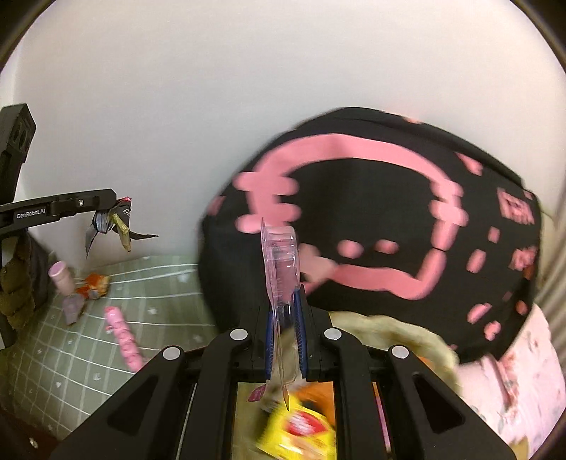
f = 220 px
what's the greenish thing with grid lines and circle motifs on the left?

a patterned cloth

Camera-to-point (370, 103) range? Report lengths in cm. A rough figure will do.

26 centimetres.

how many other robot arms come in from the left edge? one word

One

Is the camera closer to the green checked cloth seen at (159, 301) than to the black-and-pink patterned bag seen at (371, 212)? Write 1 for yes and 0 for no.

0

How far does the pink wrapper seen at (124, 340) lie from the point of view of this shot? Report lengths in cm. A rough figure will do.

25 centimetres.

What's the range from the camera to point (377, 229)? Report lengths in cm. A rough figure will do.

23 centimetres.

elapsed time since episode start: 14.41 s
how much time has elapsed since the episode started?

14.41 s have elapsed since the episode started.

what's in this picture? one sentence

A wrist-camera view of a black gripper over an open bin with colourful packets, with a black and pink patterned item behind it and another robot arm on the left holding something small over a green cloth.

